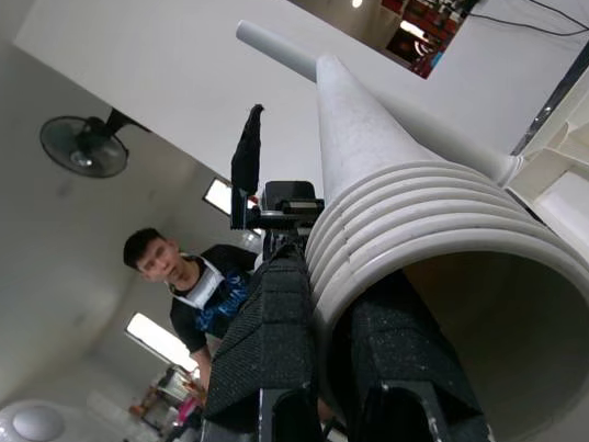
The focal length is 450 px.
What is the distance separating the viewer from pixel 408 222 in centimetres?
7.2

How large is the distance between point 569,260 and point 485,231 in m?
0.01

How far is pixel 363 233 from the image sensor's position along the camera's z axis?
0.244ft

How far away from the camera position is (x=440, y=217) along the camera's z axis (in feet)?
0.23

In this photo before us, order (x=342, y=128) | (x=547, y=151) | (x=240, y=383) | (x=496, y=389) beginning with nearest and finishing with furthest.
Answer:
(x=240, y=383) → (x=496, y=389) → (x=342, y=128) → (x=547, y=151)

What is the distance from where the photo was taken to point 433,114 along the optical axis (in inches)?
20.31

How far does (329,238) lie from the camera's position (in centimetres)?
8.3

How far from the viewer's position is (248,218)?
0.27m

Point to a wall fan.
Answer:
(89, 145)

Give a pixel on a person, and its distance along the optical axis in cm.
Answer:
(192, 291), 160.0 cm

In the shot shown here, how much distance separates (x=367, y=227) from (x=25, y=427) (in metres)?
0.39

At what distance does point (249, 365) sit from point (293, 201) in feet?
0.75

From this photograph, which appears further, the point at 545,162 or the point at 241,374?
the point at 545,162

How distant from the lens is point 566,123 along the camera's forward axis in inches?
17.17

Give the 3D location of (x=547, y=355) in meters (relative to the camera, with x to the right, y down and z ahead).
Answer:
(0.048, 0.026, 0.086)

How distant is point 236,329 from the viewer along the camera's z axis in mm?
71

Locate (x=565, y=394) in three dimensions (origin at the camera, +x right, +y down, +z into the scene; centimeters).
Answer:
(4.8, 3.1, 8.1)

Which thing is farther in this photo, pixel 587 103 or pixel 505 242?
pixel 587 103
